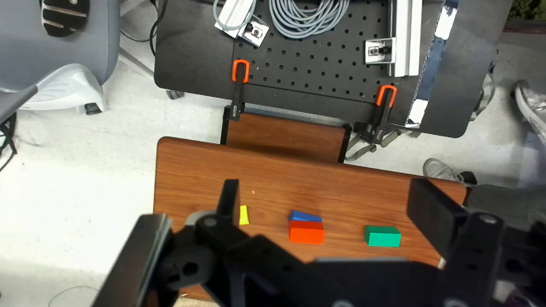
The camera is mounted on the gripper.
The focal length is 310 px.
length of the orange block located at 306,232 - 6.5 cm.
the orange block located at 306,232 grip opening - 4.0 cm.
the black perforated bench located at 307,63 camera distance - 55.6 cm.
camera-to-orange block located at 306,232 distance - 58.5 cm.
